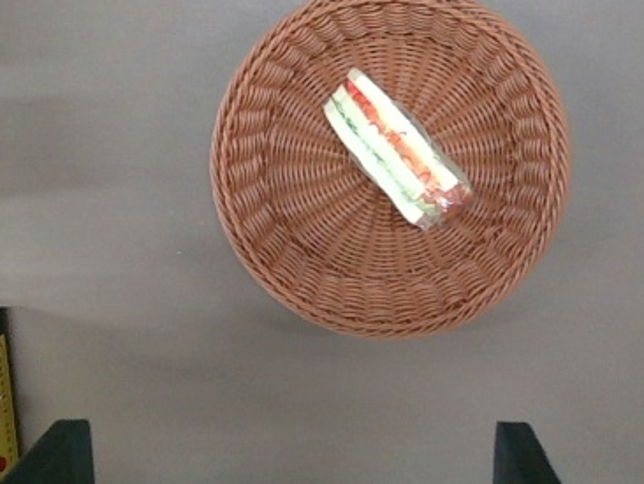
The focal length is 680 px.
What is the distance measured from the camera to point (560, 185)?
544mm

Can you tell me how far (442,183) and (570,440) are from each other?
32.9 centimetres

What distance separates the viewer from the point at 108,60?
60.7 cm

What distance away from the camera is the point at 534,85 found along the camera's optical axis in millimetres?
530

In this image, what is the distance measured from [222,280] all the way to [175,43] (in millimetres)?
219

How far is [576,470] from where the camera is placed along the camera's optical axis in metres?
0.66

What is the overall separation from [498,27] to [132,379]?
0.47 meters

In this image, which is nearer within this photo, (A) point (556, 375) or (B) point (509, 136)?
(B) point (509, 136)

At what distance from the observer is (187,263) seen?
644 millimetres

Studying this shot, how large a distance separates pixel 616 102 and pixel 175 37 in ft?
1.29

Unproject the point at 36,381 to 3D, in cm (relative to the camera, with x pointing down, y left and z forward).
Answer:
(13.5, 27.8, 68.1)

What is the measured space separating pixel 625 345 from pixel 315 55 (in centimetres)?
39.1

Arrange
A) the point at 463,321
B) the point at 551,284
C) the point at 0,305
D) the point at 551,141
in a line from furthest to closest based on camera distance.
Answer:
the point at 0,305 > the point at 551,284 > the point at 463,321 > the point at 551,141

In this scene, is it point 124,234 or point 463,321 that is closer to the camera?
point 463,321

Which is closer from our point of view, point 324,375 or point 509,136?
point 509,136

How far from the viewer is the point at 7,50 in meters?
0.61

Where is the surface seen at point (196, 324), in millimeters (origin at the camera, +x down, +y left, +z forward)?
(78, 119, 657)

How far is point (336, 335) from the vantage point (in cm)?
64.9

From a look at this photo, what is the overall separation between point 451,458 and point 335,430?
11.7cm

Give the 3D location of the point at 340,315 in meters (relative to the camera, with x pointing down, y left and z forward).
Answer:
(0.063, -0.016, 0.592)

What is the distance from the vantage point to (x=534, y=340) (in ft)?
2.09

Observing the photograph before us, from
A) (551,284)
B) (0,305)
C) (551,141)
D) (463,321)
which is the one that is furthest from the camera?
(0,305)

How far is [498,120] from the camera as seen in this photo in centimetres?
58.0
